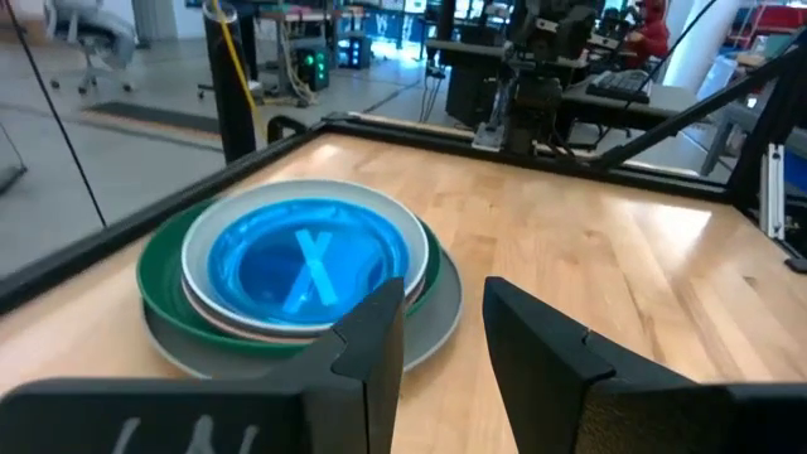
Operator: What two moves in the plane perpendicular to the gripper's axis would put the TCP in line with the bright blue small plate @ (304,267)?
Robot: Left: 0.09 m, then down: 0.09 m
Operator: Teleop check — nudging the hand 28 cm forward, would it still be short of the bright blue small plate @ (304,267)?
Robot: No
